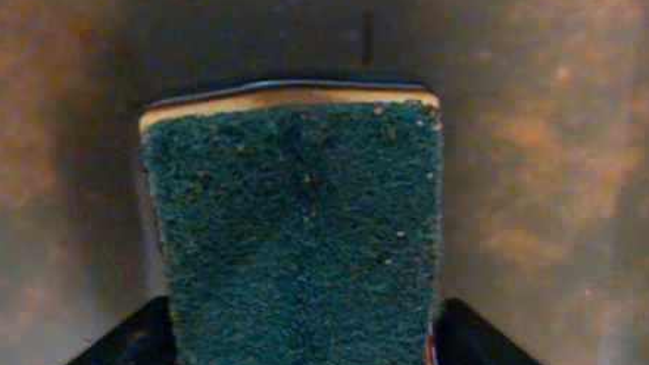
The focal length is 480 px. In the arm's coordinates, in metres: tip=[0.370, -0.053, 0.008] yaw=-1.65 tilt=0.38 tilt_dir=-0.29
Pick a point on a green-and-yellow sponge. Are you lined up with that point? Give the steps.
Green-and-yellow sponge: at (296, 255)
Spot straight below the gripper: (302, 322)
Gap right in the picture ≈ -0.001 m
Gap up in the picture ≈ 0.018 m
Picture right, in the arm's axes = (cos(yaw), sin(yaw)) = (cos(-1.65), sin(-1.65)) = (-0.079, -0.997)
Picture up, in the arm's axes = (-sin(yaw), cos(yaw)) = (0.997, -0.079)
Move = gap right × picture right + gap up × picture up = -0.001 × (-0.079, -0.997) + 0.018 × (0.997, -0.079) = (0.018, 0.000) m
Target = tip + move = (0.370, -0.053) + (0.018, 0.000) = (0.388, -0.053) m
Length of the move = √(0.018² + 0.000²) = 0.018 m
Lined up (within 0.02 m)? 0.018 < 0.02, so yes
